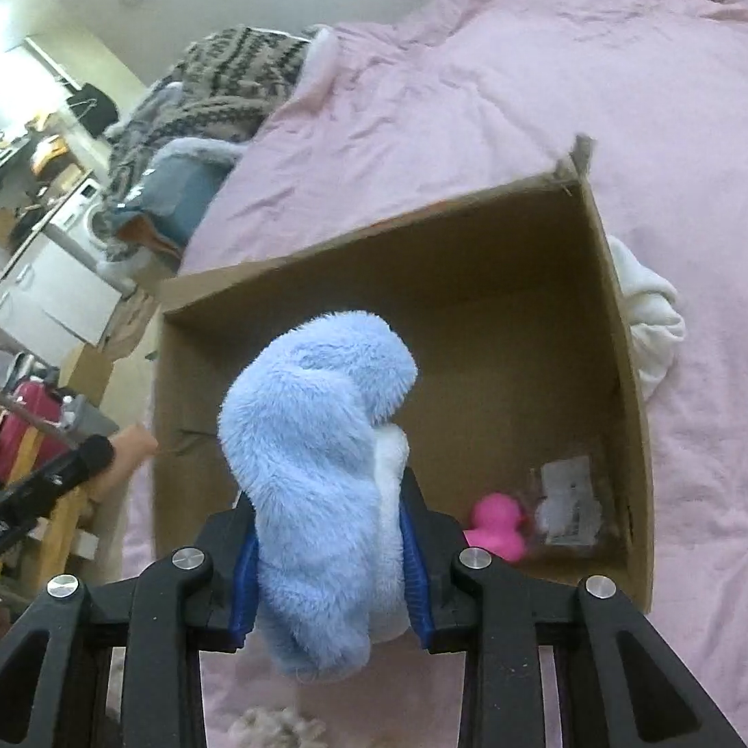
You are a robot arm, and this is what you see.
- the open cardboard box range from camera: 13 cm
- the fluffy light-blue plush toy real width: 4 cm
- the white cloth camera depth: 21 cm
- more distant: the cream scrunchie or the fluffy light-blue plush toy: the cream scrunchie
